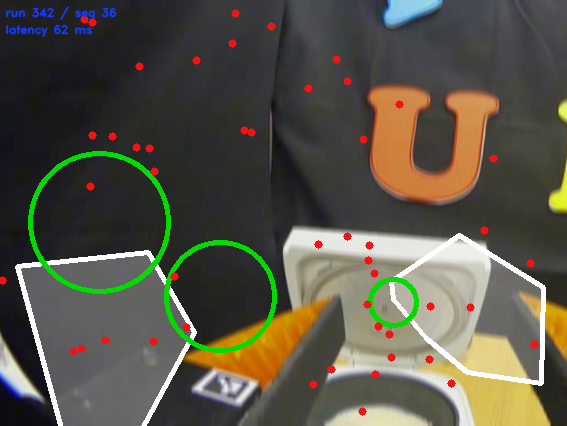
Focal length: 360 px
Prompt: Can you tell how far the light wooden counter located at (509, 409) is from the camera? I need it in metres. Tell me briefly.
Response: It's 0.426 metres away.

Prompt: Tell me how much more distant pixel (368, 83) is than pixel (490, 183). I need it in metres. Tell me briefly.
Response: Around 0.118 metres deeper.

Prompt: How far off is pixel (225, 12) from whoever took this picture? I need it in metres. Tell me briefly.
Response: Its depth is about 0.748 metres.

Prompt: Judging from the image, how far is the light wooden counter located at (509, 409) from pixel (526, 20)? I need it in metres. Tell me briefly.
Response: Just about 0.915 metres.

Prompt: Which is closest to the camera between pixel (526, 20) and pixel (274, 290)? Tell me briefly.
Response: Looks like pixel (526, 20).

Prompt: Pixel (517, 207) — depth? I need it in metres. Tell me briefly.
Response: Estimated at 0.646 metres.

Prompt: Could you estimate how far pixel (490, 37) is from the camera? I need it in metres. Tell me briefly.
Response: Approximately 0.594 metres.

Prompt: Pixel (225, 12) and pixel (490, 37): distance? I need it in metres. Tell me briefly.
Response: The distance is about 0.648 metres.

